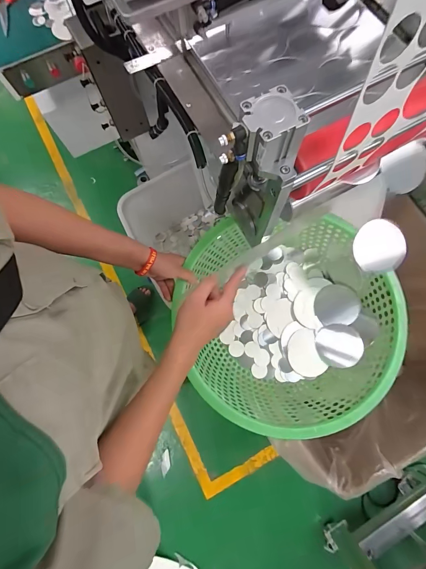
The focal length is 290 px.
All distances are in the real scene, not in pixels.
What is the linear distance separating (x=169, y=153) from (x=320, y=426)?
1150 millimetres

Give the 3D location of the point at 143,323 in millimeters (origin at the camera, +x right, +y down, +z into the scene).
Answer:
(-348, 195, 1472)

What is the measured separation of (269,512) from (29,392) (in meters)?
1.923

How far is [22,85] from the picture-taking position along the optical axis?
2.677 feet

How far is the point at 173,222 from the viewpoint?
1.396 meters

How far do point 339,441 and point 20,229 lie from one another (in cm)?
88.1

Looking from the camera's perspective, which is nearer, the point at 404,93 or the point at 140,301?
the point at 404,93

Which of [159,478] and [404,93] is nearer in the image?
[404,93]

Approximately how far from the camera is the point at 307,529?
4.939ft

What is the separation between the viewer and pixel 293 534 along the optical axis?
59.77 inches

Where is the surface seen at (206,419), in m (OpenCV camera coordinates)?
(-0.031, 0.619, 1.367)

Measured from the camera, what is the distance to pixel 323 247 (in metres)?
0.650

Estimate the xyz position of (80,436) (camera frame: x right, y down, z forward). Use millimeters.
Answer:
(-108, 123, 244)

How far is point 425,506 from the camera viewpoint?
40.08 inches

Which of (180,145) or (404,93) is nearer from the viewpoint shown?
(404,93)

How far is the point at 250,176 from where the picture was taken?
0.389m

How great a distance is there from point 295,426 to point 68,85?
44.14 inches

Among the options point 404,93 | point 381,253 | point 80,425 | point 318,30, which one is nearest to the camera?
point 80,425

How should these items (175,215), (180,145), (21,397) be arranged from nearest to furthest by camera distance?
(21,397), (180,145), (175,215)

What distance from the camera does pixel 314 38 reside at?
614 millimetres

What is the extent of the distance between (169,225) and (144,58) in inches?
34.89

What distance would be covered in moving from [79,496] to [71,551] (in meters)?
0.055

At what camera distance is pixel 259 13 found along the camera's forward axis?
0.576 metres
